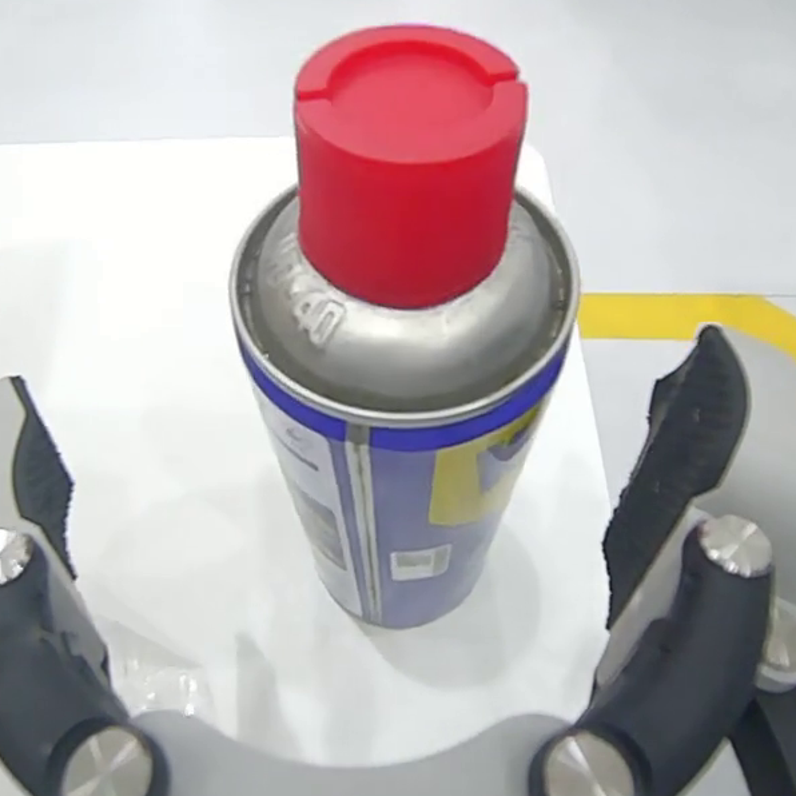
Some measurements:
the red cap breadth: 3.1cm
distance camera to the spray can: 10.2cm
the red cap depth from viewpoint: 8.1cm
